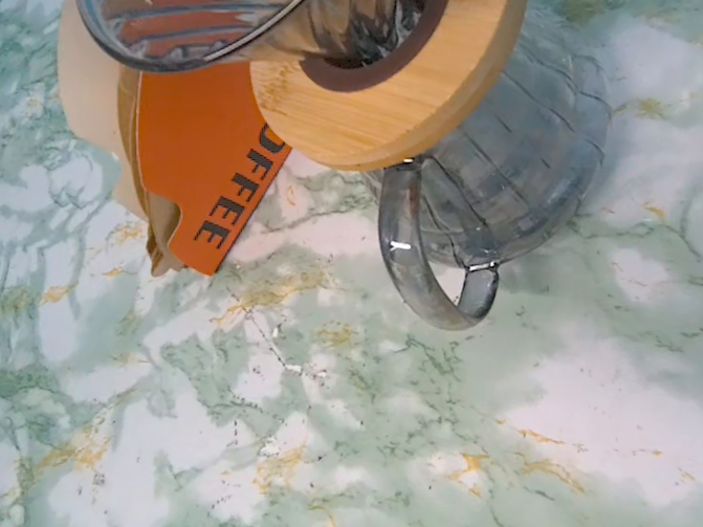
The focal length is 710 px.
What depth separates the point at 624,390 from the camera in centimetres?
24.9

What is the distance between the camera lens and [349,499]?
0.309 meters

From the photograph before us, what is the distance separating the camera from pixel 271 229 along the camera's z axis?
37.9 cm

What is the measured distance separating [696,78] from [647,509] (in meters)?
0.156

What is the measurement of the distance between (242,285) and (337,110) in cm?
17.9

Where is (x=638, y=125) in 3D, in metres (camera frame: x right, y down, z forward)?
(0.118, -0.053, 0.271)

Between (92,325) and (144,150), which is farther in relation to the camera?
(92,325)

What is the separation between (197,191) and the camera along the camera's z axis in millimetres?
350

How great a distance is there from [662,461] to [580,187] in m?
0.098

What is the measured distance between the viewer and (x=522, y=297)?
28.3 centimetres

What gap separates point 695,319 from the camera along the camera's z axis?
0.789 ft

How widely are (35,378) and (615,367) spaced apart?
0.364 meters

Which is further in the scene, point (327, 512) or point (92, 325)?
point (92, 325)

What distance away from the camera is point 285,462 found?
33.4cm

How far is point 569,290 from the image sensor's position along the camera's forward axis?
0.890 ft

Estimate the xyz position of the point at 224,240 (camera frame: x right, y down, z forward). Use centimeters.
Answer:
(-6.3, -1.2, 38.3)

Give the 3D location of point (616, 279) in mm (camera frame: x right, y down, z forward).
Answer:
(104, 6, 261)

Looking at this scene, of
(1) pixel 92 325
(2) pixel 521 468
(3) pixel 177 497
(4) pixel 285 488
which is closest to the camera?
(2) pixel 521 468

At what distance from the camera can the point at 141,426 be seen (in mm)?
399

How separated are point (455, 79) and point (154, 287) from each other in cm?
27.4

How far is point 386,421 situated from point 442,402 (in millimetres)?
29

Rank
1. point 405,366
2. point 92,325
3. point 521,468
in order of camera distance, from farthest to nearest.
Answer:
point 92,325, point 405,366, point 521,468
